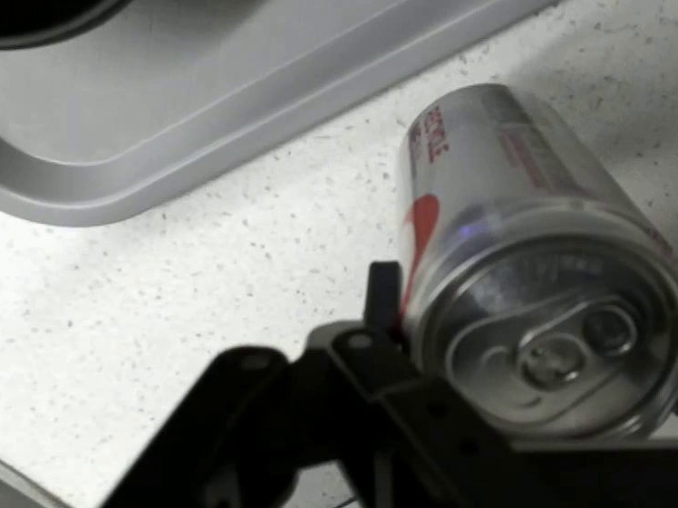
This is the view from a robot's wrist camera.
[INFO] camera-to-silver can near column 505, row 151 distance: 6.0 inches
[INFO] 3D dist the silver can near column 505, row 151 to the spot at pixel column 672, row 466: 3.3 inches
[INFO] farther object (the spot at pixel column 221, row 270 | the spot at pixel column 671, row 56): the spot at pixel column 221, row 270
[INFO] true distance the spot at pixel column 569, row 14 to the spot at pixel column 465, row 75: 1.7 inches
